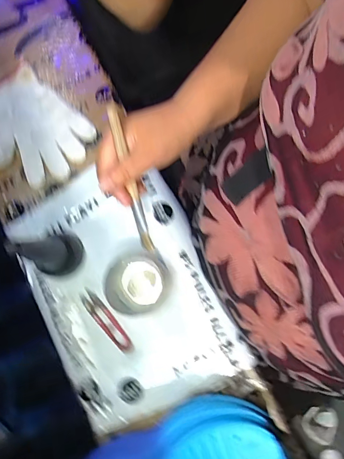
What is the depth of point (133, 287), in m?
0.48
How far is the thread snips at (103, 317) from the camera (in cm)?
52.3
